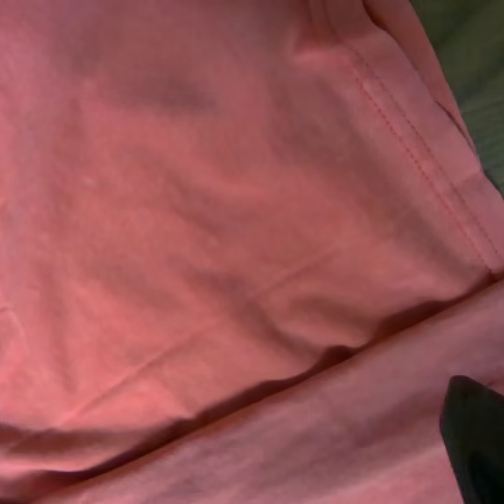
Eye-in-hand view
Measured from the fingertips in the gripper frame, the cloth seen at (139, 210) lies 3.3 cm left, 0.6 cm up and 11.1 cm forward.
